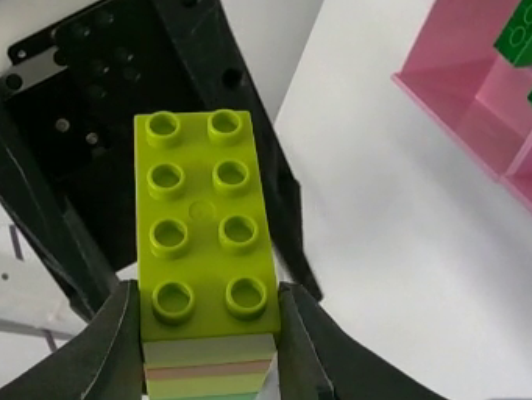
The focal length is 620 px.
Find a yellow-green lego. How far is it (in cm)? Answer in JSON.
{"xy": [206, 258], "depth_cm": 13.9}
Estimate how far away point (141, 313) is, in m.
0.131
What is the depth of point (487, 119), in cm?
42.3
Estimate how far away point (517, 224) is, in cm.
40.5
